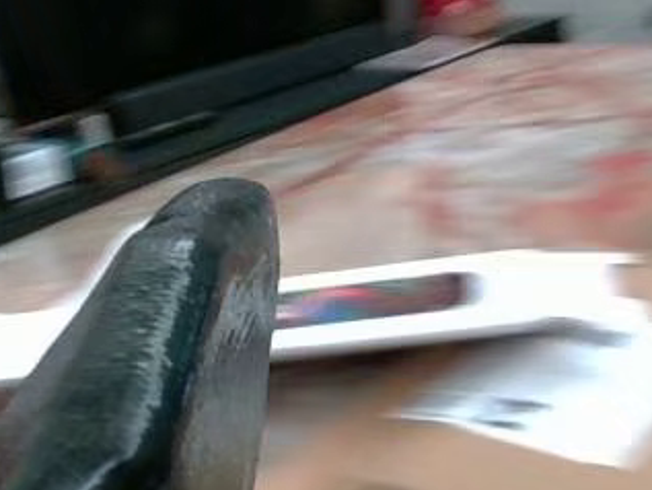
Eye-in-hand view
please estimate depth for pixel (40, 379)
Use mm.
63
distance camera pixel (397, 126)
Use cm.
81
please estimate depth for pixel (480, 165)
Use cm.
64
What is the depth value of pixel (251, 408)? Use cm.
8
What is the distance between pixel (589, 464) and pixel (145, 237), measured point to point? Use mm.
241
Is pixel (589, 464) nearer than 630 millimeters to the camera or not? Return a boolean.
True
